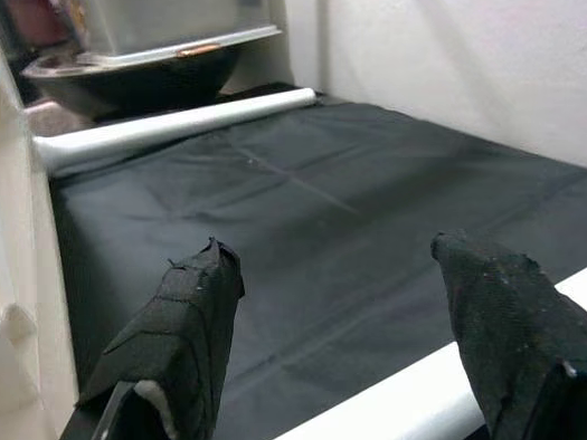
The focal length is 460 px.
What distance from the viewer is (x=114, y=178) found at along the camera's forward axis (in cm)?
59.2

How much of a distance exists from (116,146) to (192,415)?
0.641m

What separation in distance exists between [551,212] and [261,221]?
0.280 metres

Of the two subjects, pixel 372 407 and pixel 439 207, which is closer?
pixel 372 407

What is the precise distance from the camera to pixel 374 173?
53.0 centimetres

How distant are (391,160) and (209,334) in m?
0.504

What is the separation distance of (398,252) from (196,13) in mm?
615

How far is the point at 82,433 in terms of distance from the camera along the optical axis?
59 mm

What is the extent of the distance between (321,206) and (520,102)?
0.269m

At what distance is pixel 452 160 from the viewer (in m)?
0.538

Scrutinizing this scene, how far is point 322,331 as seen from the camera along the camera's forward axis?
1.029 feet

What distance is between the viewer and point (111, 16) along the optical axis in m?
0.722

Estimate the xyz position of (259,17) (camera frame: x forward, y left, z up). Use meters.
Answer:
(0.843, 0.063, 0.382)

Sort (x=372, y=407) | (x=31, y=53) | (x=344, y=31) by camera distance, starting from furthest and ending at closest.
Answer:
(x=31, y=53) → (x=344, y=31) → (x=372, y=407)

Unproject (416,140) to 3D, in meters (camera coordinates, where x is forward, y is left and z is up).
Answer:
(0.606, -0.166, 0.108)

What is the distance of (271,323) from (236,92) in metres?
0.741

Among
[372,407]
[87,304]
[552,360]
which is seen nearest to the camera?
[552,360]

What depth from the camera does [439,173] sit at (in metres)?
0.513

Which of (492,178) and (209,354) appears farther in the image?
(492,178)

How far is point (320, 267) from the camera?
381 mm

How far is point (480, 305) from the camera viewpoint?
8.1 centimetres

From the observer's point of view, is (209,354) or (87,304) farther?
(87,304)

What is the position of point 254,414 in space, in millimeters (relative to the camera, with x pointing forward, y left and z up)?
(262, 22, -112)
